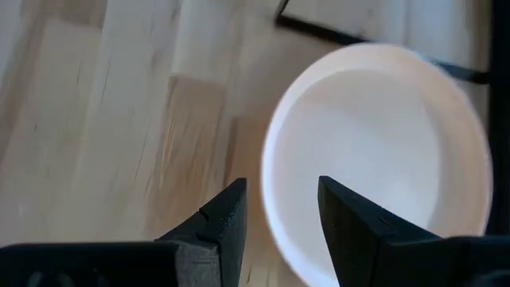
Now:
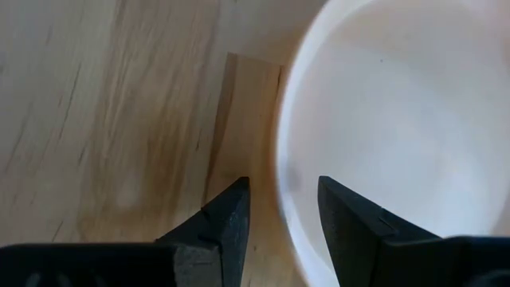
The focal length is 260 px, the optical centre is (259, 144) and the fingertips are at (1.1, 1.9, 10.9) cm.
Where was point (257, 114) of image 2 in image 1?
[251, 155]
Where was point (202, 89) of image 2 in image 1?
[217, 142]
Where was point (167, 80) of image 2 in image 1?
[196, 137]
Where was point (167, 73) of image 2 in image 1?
[196, 132]
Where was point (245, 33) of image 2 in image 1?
[242, 104]
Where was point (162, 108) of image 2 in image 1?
[193, 154]
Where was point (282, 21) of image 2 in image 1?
[265, 95]
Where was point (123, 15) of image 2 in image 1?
[171, 96]
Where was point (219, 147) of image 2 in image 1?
[228, 177]
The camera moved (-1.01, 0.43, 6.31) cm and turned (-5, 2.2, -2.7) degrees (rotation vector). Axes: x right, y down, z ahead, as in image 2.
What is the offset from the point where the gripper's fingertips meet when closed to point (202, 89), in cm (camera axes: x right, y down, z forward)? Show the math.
Match in image 1: (217, 142)
Lens distortion: small
Corrected for the turn = (217, 142) rotated by (5, -2.2, 2.7) degrees = (207, 117)
Disparity in y = 117 - 89 = 28 px
Pixels from centre = 117 - 144 = -27 px
Depth = (focal length * move down - pixels from centre * move ahead) / disparity = (260 * 0.43 - (-27) * 6.31) / 28 = (111.8 - (-170.37)) / 28 = 282.17 / 28 = 10.1 cm
Right of the camera = (x - centre x) * depth / focal length = (202 - 259) * 10.1 / 260 = -2.2 cm
Down from the camera = (y - centre y) * depth / focal length = (89 - 144) * 10.1 / 260 = -2.1 cm
Offset = (right, down, depth) - fingertips = (-2.2, -2.1, 10.1) - (1.1, 1.9, 10.9) = (-3.3, -4.0, -0.8) cm
Between the fingers? no
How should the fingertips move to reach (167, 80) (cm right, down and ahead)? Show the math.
Match in image 1: (196, 137)
Lens distortion: small
Corrected for the turn = (196, 137) rotated by (5, -2.2, 2.7) degrees = (186, 111)
Disparity in y = 111 - 80 = 31 px
Pixels from centre = 111 - 144 = -33 px
Depth = (focal length * move down - pixels from centre * move ahead) / disparity = (260 * 0.43 - (-33) * 6.31) / 31 = (111.8 - (-208.23)) / 31 = 320.03 / 31 = 10.3 cm
Right of the camera = (x - centre x) * depth / focal length = (167 - 259) * 10.3 / 260 = -3.6 cm
Down from the camera = (y - centre y) * depth / focal length = (80 - 144) * 10.3 / 260 = -2.5 cm
Offset = (right, down, depth) - fingertips = (-3.6, -2.5, 10.3) - (1.1, 1.9, 10.9) = (-4.7, -4.4, -0.6) cm
Between the fingers? no
